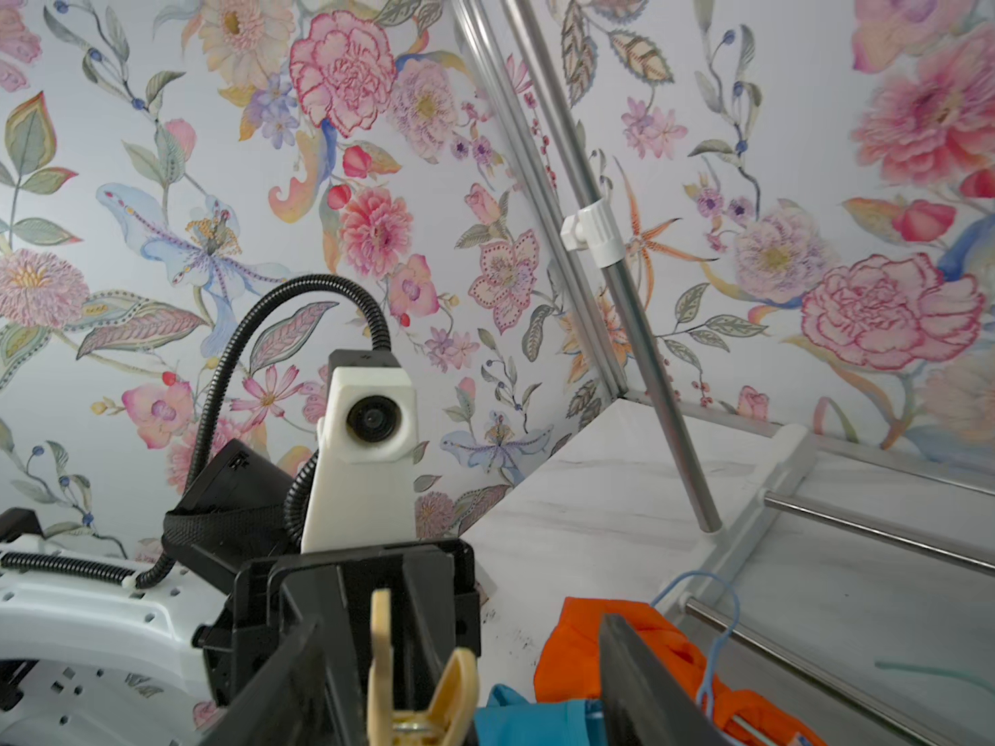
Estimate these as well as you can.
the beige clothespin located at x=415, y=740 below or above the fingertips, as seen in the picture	below
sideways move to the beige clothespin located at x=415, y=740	12 mm to the left
